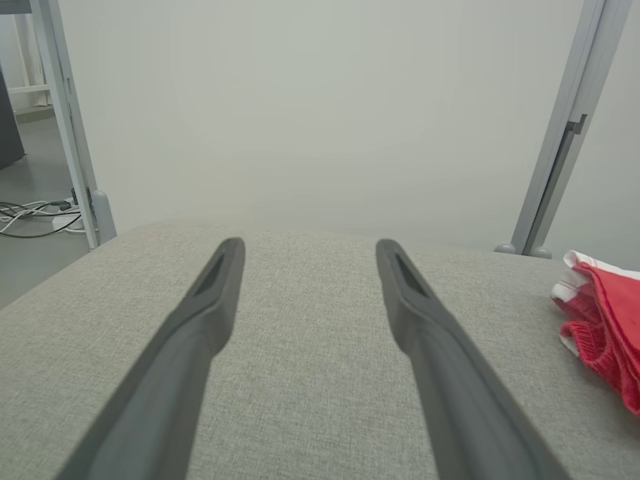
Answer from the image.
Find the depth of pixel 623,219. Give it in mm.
646 mm

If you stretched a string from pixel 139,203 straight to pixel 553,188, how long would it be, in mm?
938 mm

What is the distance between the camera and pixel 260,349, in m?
0.264 m

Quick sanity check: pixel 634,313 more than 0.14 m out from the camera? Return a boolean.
True

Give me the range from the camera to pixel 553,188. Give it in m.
0.652 m

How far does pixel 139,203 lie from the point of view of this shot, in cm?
88.5 cm

